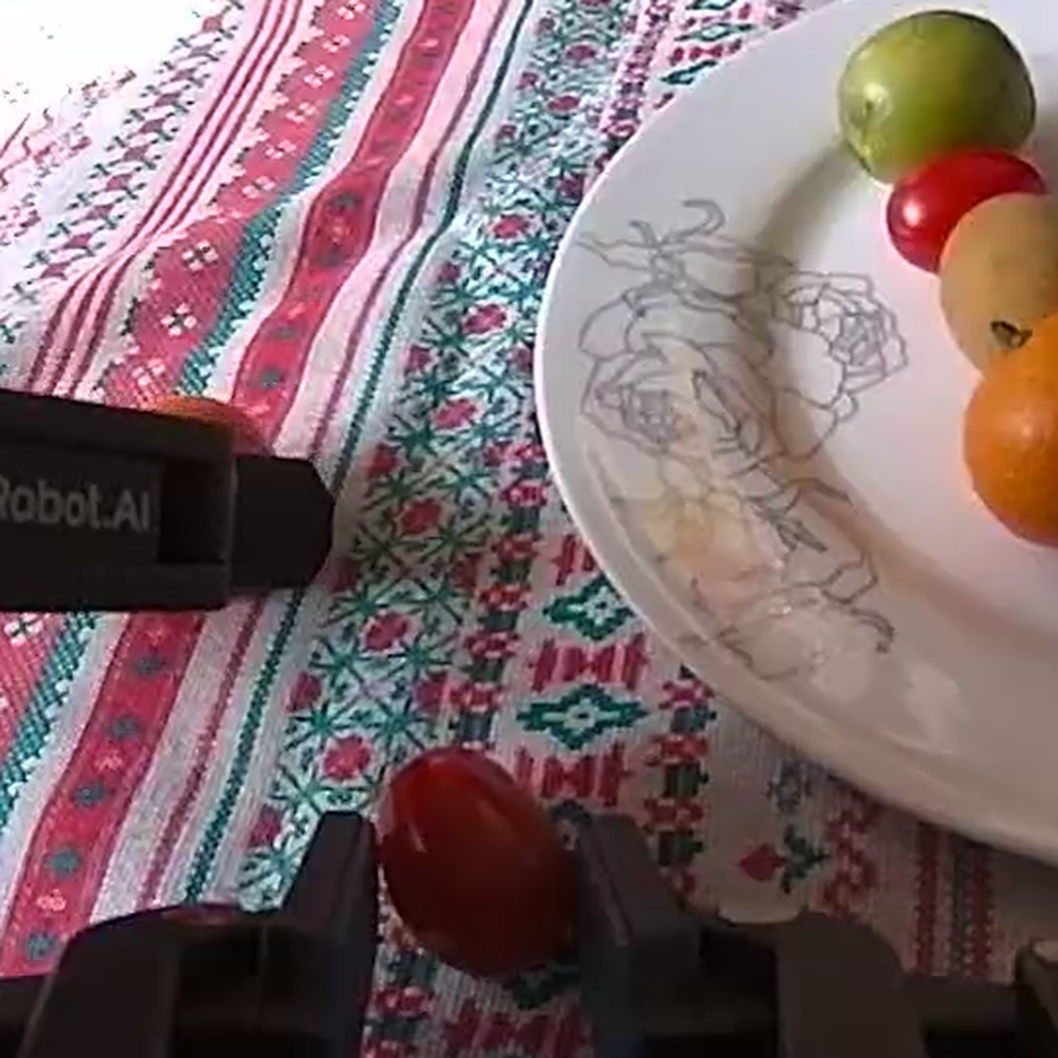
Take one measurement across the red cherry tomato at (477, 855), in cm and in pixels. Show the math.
Actual size ≈ 2.1 cm
Endpoints: (477, 751), (477, 974)
Size in pixels = 974 − 751 = 223 px
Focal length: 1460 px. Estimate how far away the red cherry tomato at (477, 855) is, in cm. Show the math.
Distance from the camera = focal length × actual size / size in pixels = 1460 × 2.1 / 223 = 13.7 cm
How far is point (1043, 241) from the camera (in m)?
0.186
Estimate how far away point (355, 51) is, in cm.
33.6
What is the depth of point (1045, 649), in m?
0.167
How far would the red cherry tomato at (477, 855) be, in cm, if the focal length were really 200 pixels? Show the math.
Distance from the camera = focal length × actual size / size in pixels = 200 × 2.1 / 223 = 1.9 cm
